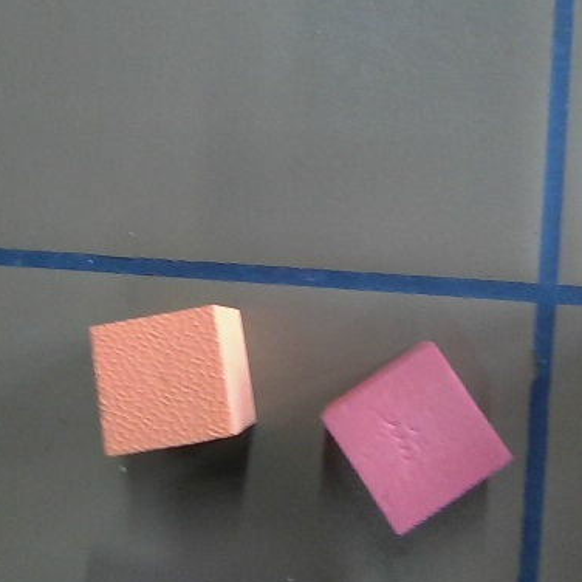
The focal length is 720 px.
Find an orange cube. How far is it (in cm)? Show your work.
Position in the image: (174, 384)
Endpoints: (161, 314), (182, 444)
Size in the image = √((182 − 161)² + (444 − 314)²) = 132 px
Physical size ≈ 5.9 cm
Depth = focal length × physical size / size in the image = 720 × 5.9 / 132 = 32.2 cm
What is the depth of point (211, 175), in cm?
39.3
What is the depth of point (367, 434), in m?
0.316
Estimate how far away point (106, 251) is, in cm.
39.5
